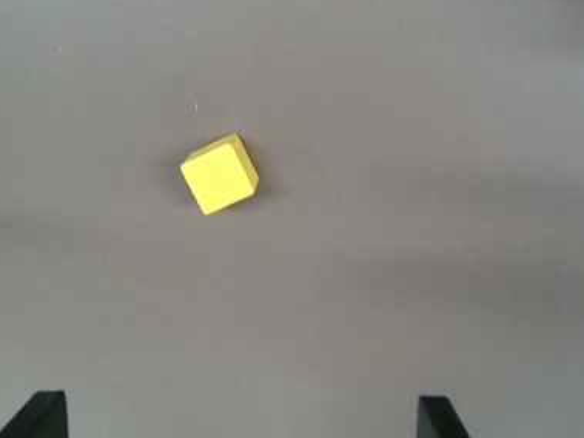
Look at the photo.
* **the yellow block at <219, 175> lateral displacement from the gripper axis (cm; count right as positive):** -4
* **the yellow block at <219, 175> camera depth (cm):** 51
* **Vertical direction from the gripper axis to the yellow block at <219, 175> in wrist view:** up
